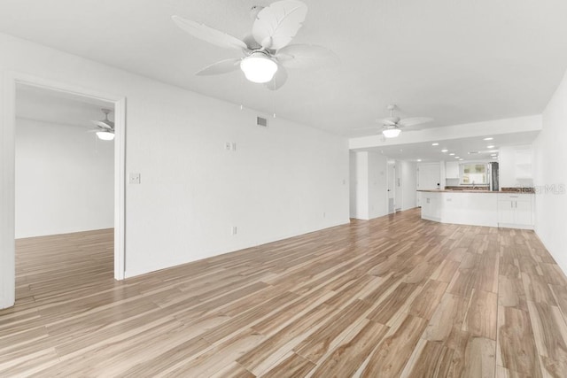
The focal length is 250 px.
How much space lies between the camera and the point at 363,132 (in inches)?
260

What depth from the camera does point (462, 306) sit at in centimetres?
235

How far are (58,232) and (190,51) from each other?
602 cm

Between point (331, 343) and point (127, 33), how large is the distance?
3239mm

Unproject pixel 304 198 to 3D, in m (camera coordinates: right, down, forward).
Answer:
(0.51, 0.24, 5.98)

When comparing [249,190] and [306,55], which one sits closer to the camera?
[306,55]

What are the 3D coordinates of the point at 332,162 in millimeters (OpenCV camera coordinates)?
(1381, -746, 6914)

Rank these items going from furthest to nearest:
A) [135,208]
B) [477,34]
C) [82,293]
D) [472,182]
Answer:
[472,182] > [135,208] > [82,293] > [477,34]

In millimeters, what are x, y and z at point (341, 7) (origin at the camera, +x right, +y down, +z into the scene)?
(459, -1436, 1946)

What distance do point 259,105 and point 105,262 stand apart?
3.59 meters

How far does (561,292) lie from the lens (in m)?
2.65

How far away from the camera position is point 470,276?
3.14 metres

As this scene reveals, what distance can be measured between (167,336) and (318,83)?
11.2 ft

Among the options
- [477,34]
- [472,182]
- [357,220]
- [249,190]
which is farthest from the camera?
[472,182]

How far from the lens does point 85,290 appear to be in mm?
2783

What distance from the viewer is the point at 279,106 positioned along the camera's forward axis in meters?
4.59

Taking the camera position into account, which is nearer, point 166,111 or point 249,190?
point 166,111

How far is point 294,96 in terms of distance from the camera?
403cm

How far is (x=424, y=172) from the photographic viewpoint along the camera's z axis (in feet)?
41.1

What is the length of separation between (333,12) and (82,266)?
4549 millimetres

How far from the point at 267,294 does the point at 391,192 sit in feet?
28.9

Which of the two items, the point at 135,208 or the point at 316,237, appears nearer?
the point at 135,208

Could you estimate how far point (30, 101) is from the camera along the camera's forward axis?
4375 millimetres
